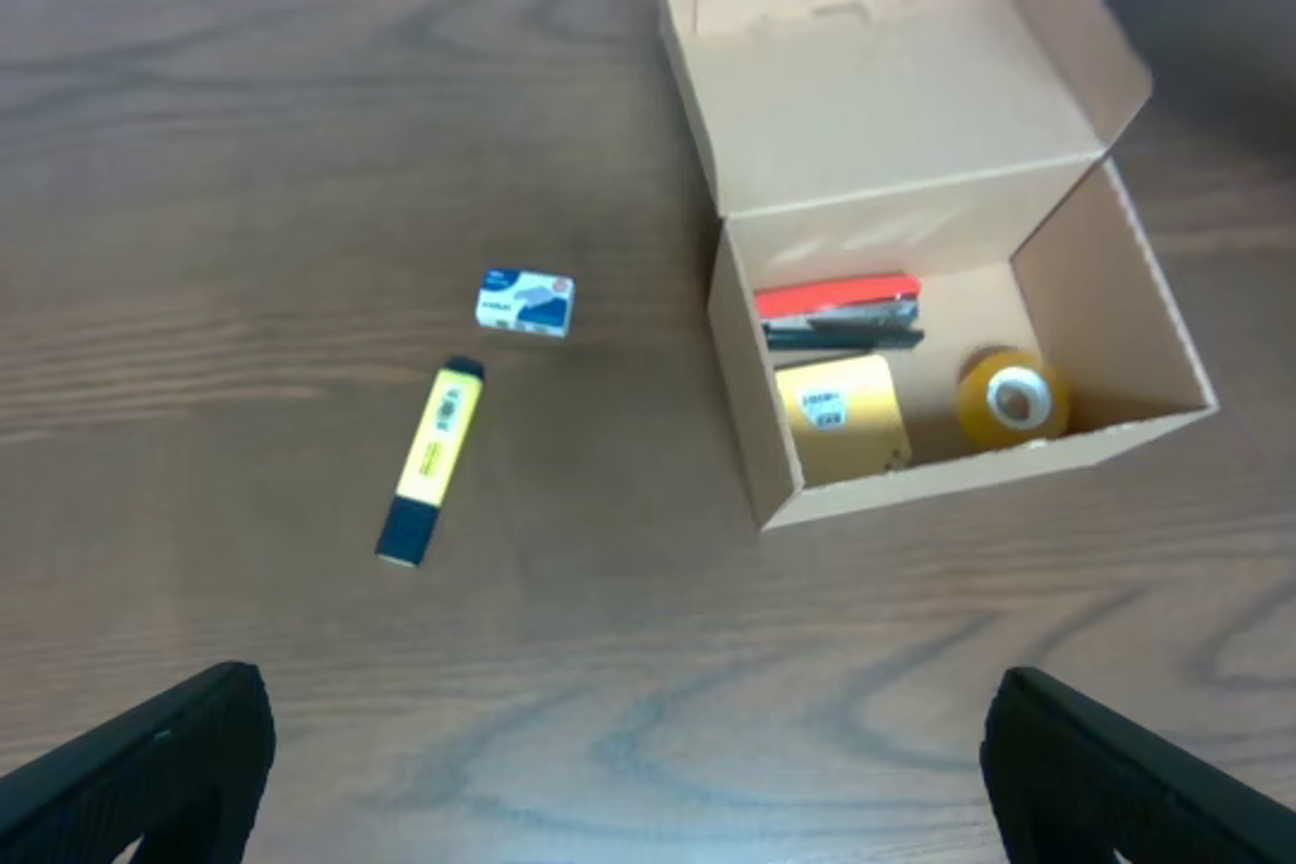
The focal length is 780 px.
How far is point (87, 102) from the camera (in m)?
0.51
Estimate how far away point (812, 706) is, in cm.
39.7
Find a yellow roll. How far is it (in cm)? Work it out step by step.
Position in the image: (1011, 397)
Endpoints: (959, 409), (1065, 386)
Size in the image = √((1065 − 959)² + (409 − 386)²) = 108 px
Actual size ≈ 5.7 cm
Depth = focal length × actual size ÷ size in the image = 780 × 5.7 ÷ 108 = 41.2 cm
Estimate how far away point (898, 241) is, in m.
0.42
